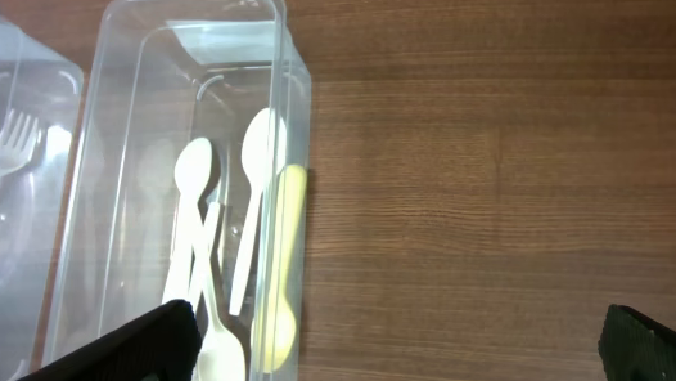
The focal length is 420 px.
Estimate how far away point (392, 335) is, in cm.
32.1
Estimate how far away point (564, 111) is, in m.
0.347
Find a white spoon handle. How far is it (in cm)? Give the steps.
Location: (243, 267)
Endpoints: (233, 315), (257, 189)
Apparent span = √((257 - 233)² + (315 - 189)²) = 128 px
Actual span ≈ 10.2 cm
Depth = focal length × actual span / apparent span = 420 × 10.2 / 128 = 33.5 cm
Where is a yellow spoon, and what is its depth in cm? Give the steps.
Location: (278, 318)
Endpoints: (268, 373), (300, 167)
Apparent span = √((300 - 268)² + (373 - 167)²) = 208 px
Actual span ≈ 15.5 cm
Depth = focal length × actual span / apparent span = 420 × 15.5 / 208 = 31.3 cm
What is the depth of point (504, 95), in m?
0.354
